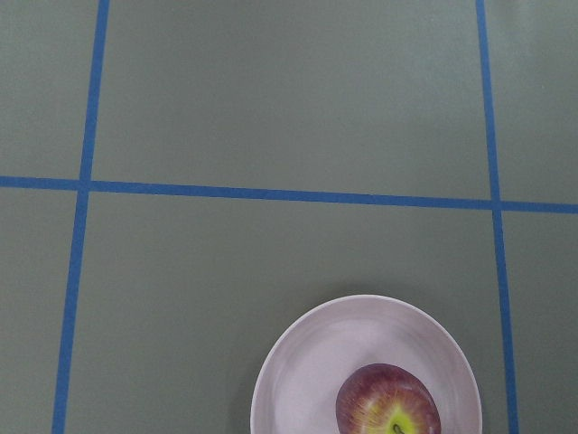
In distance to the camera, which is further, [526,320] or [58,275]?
[526,320]

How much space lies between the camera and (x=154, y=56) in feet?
1.364

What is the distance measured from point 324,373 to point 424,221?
176mm

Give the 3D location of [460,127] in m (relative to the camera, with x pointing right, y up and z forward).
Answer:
(0.180, 0.096, 0.442)

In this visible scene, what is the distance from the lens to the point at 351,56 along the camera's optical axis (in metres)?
0.442

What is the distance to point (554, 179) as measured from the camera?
1.456ft

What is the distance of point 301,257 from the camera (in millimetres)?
397

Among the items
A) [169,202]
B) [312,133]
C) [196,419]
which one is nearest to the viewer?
[196,419]

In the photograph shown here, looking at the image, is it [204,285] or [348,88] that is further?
[348,88]

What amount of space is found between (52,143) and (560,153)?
0.515 m

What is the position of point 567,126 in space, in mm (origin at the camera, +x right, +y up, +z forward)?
(305, 102, 458)

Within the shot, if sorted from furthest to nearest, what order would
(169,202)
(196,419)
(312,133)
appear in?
(312,133) > (169,202) > (196,419)

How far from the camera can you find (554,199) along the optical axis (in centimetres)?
43.9

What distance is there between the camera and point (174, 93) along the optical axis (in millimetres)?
411

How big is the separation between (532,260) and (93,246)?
1.394 feet

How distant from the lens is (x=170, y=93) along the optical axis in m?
0.411

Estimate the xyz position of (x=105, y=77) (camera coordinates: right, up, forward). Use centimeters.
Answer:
(-17.8, 13.7, 40.6)

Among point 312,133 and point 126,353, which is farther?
point 312,133

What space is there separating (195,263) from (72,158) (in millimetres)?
150

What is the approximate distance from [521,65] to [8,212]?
54.3 centimetres

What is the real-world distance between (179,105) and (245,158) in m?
0.083

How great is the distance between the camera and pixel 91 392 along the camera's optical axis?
35.4 cm

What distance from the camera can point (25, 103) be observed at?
0.392 meters
